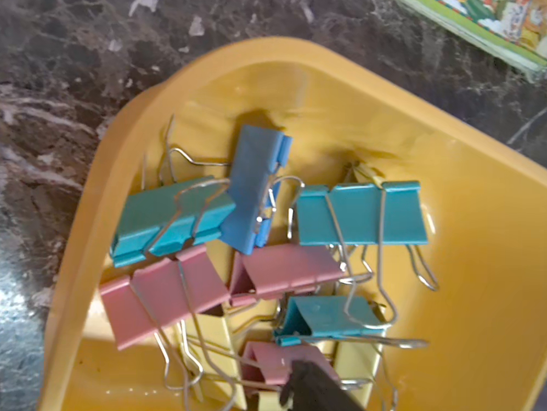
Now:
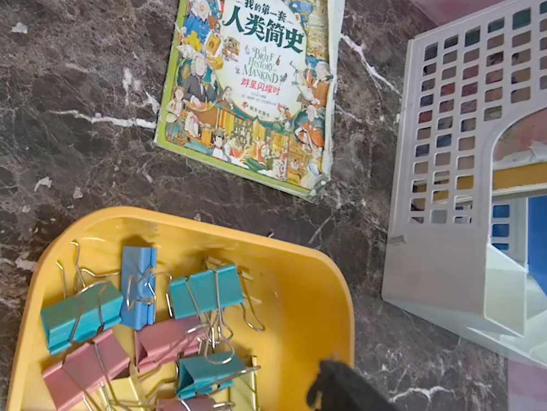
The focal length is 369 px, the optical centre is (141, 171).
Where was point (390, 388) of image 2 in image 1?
hidden
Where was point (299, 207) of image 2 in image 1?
[512, 88]
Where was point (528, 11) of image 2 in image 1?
out of view
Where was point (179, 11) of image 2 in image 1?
out of view
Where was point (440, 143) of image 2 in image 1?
out of view
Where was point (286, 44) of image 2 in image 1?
out of view
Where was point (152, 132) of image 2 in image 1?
out of view
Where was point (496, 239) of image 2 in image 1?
out of view
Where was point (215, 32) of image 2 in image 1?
out of view
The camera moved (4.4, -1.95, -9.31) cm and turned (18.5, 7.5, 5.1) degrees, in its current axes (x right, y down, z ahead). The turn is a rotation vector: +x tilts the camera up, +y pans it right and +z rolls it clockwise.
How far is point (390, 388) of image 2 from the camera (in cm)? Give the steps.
Match in image 1: hidden, so can't triangulate
Depth ~ 39.0 cm
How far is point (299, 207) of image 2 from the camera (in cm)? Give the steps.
Match in image 1: (512, 88)
Lens distortion: small
Corrected for the turn = (512, 88) rotated by (-18.5, -7.5, -5.1) degrees = (415, 185)
Parallax in x = 415 - 299 = 116 px
Pixels from centre = 415 - 141 = 274 px
Depth = (focal length * move right - pixels from centre * move ahead) / parallax = (369 * 4.4 - 274 * (-9.31)) / 116 = (1623.6 - (-2550.94)) / 116 = 4174.54 / 116 = 36.0 cm
